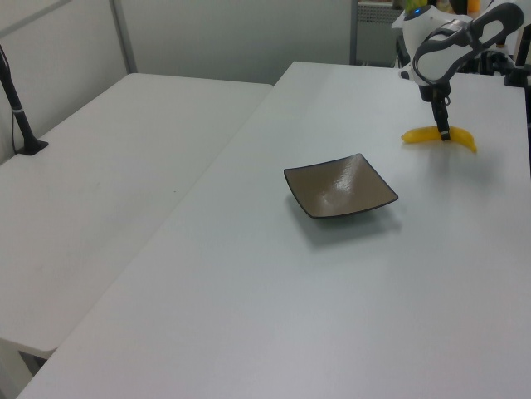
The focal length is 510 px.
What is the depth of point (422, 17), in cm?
118.1
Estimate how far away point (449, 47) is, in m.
1.086
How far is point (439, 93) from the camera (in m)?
1.298
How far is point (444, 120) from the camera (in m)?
1.307
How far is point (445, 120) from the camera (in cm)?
130.8
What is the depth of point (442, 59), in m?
1.105
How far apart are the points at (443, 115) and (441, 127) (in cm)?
3.9
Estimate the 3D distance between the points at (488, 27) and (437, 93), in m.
0.294
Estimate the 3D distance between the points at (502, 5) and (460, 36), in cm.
9.8
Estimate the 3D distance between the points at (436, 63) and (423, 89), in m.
0.194
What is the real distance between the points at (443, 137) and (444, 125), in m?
0.040
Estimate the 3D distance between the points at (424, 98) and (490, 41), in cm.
30.8
